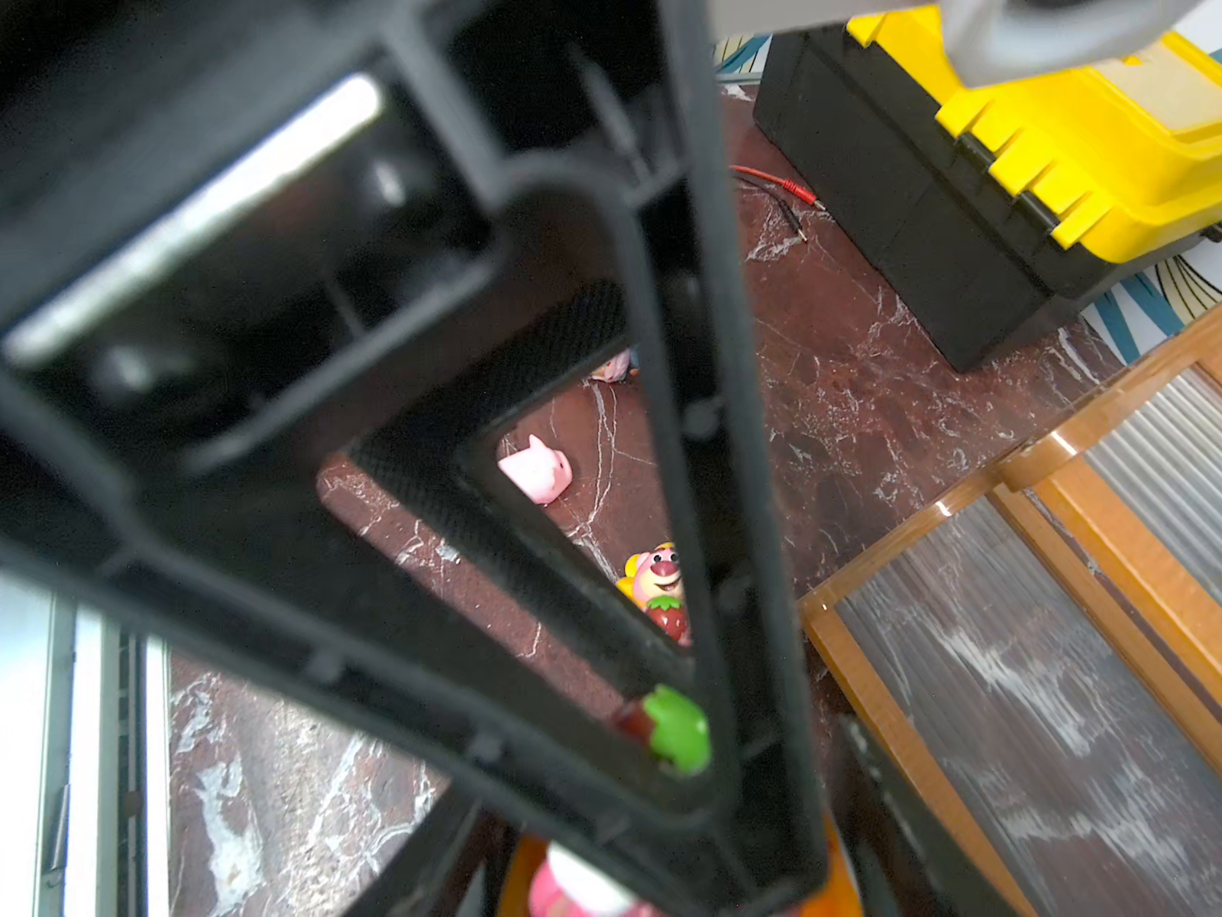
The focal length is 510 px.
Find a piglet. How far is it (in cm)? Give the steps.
Position in the image: (537, 466)
Endpoints: (520, 450), (562, 491)
Apparent span = √((562 − 520)² + (491 − 450)²) = 59 px
True span ≈ 3.2 cm
Distance from the camera = focal length × true span ÷ apparent span = 510 × 3.2 ÷ 59 = 27.7 cm
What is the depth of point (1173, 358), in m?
0.19
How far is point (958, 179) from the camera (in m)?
0.35
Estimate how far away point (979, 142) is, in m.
0.33
